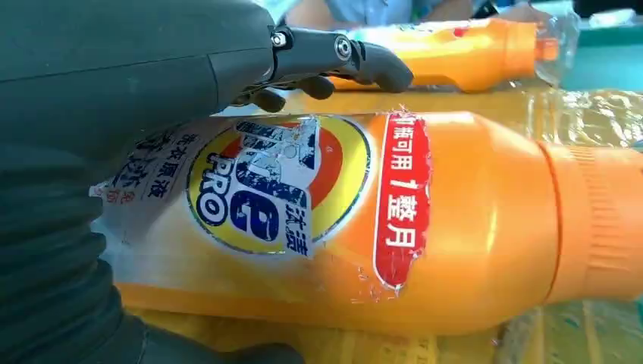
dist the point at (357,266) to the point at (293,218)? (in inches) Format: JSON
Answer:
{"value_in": 0.9}
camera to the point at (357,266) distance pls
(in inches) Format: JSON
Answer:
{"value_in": 3.8}
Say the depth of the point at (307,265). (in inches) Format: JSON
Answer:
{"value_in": 3.9}
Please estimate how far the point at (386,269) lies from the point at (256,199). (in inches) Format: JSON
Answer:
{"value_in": 1.8}
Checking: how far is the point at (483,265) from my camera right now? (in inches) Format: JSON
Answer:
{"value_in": 3.4}
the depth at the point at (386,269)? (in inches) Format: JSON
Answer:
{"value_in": 3.7}
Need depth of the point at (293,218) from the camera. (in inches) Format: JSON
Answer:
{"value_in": 3.9}
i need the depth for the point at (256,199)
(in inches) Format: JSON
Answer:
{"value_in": 4.1}
